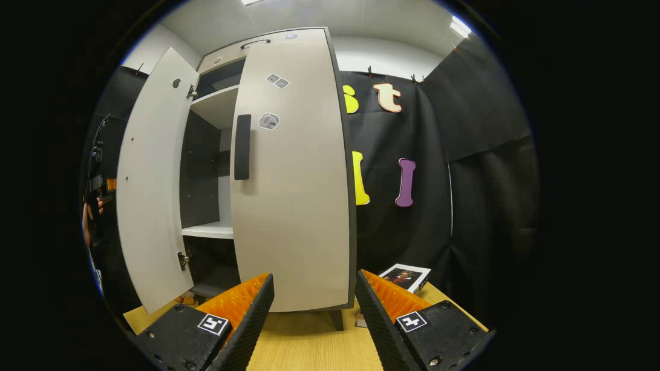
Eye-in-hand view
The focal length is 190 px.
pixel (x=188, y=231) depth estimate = 39.5cm.
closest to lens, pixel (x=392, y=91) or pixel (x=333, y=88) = Pixel (x=333, y=88).
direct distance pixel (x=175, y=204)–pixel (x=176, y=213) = 3.0cm.
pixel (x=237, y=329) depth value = 5.3cm.
